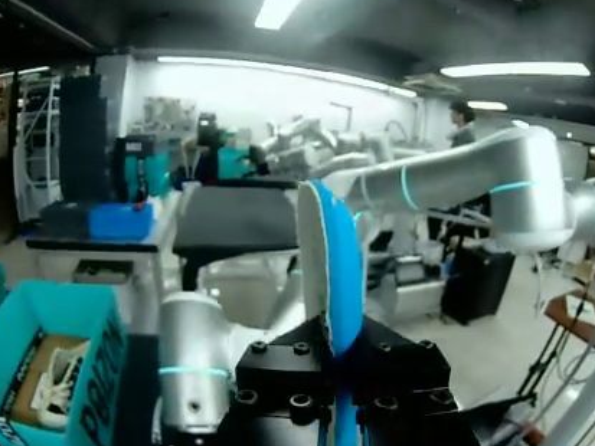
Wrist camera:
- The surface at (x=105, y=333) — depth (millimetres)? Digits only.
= 509
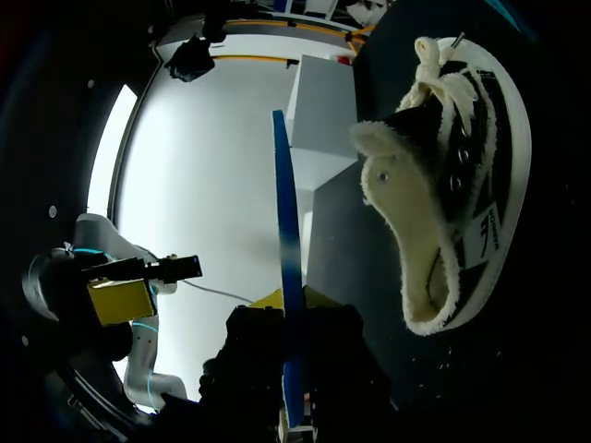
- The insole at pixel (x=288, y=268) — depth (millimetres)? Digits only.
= 83
